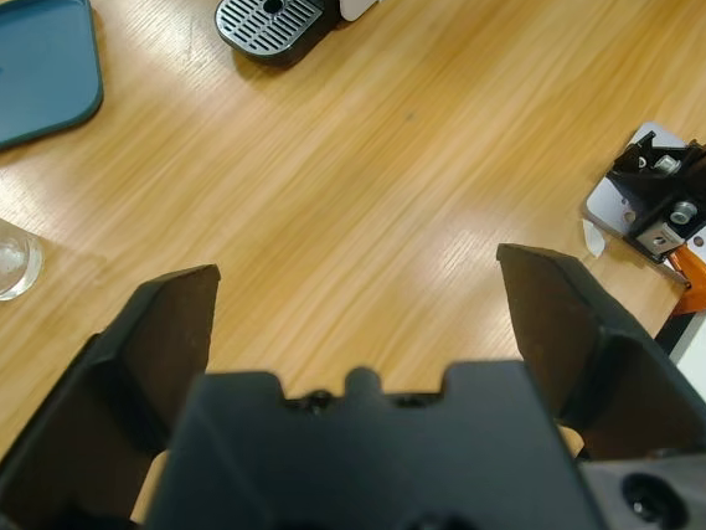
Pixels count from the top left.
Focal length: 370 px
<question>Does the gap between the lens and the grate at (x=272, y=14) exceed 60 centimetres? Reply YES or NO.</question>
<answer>NO</answer>
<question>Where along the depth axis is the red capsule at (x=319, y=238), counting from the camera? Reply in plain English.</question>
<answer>I can't find the red capsule in this picture.</answer>
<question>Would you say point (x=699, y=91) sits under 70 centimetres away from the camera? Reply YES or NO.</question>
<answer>YES</answer>
